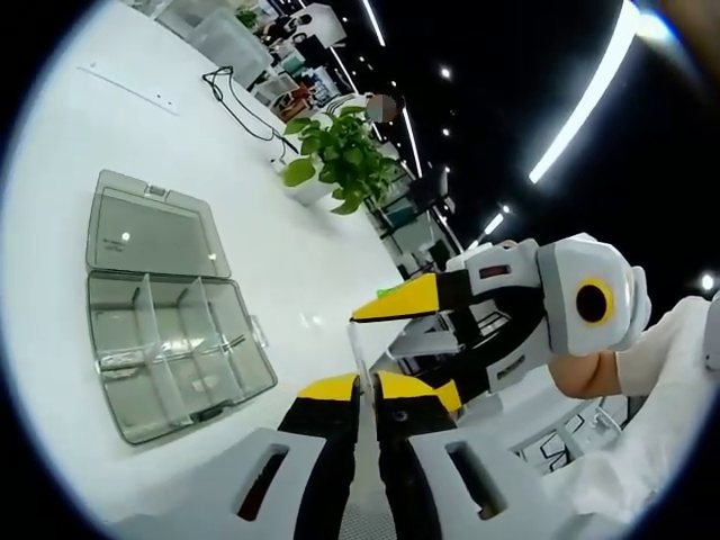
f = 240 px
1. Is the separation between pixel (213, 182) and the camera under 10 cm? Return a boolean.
false
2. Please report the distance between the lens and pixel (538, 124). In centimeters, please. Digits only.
196.5
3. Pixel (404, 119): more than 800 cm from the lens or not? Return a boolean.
false
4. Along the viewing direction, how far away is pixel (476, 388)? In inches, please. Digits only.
4.5
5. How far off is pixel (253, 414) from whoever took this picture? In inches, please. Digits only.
7.4
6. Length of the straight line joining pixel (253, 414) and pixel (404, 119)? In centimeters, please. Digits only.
558.7
